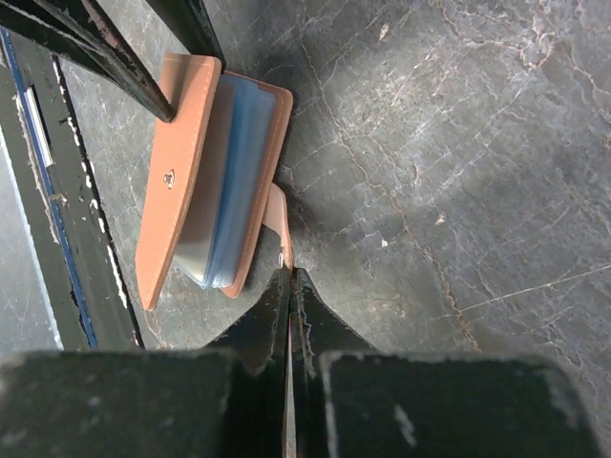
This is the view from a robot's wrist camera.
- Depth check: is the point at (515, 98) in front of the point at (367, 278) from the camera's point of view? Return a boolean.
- true
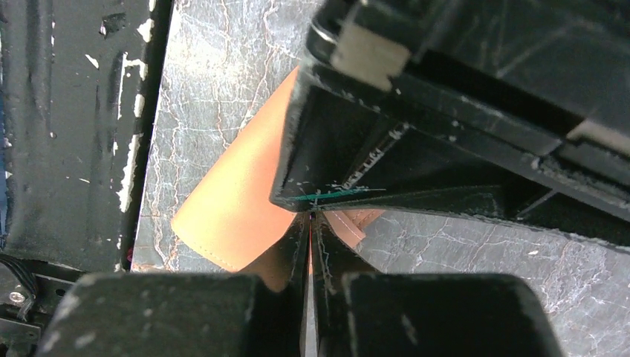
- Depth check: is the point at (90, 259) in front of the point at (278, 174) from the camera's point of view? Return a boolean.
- false
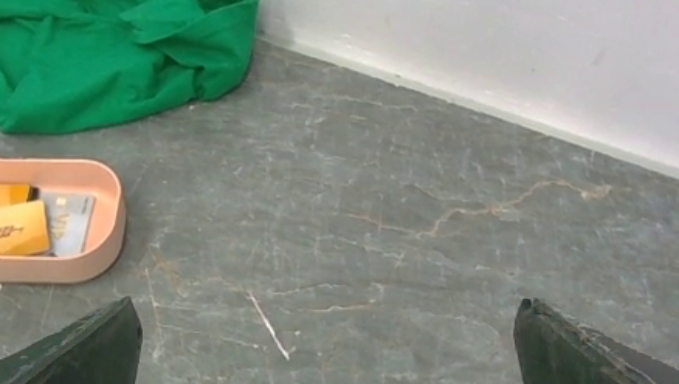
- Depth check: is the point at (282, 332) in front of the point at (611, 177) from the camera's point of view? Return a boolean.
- true
